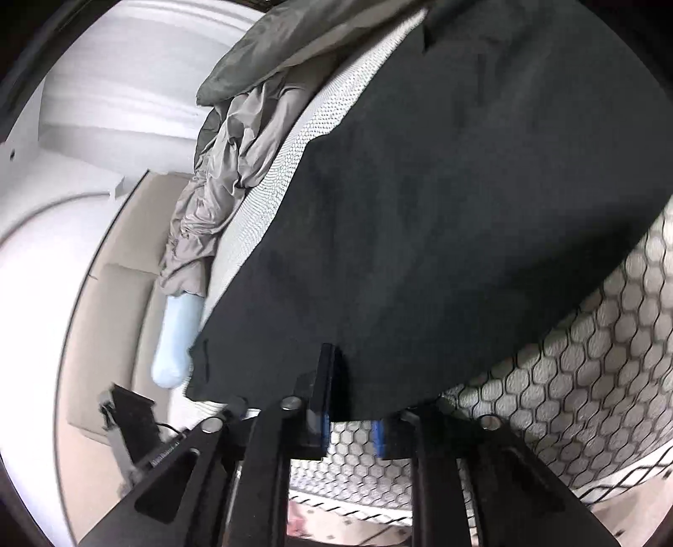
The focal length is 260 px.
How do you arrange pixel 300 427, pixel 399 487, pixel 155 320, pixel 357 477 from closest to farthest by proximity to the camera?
pixel 300 427, pixel 399 487, pixel 357 477, pixel 155 320

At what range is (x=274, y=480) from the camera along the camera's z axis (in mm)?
46

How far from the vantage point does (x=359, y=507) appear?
133 millimetres

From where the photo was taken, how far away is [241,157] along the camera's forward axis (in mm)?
645

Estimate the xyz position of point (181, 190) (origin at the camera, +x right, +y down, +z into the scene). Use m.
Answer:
(-1.251, -0.751, 1.582)

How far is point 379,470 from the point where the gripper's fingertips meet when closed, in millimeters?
85

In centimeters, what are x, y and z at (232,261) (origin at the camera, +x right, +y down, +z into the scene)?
(-30.4, -7.2, 64.9)

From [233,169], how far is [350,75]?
461 mm

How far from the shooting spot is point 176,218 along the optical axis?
0.977 m

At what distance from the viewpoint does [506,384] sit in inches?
3.95

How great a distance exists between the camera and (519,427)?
0.288 ft

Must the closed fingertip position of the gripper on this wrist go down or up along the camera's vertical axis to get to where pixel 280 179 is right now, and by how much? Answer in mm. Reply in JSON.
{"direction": "up", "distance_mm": 276}

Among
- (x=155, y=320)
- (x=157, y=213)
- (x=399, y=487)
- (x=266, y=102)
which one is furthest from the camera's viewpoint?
(x=157, y=213)

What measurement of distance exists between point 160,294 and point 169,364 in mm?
580

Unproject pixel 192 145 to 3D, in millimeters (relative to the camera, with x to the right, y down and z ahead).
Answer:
(-1196, -1115, 1527)

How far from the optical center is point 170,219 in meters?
1.412

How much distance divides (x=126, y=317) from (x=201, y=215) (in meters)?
0.760

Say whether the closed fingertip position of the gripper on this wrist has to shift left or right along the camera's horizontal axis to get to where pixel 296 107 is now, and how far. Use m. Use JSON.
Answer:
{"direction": "left", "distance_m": 0.133}

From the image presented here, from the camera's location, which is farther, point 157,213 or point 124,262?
point 157,213

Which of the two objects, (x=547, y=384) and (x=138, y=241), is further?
(x=138, y=241)

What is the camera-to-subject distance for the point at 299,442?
65 millimetres

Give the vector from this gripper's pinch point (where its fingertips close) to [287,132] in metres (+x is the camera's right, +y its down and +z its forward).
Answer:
(-0.162, -0.470, 0.480)

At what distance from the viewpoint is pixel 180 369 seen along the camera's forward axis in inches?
29.38

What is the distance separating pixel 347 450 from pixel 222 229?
3.196 feet

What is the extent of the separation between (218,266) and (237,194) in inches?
10.45

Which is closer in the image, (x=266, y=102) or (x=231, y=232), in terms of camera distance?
(x=266, y=102)

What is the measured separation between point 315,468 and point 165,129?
2.207 metres
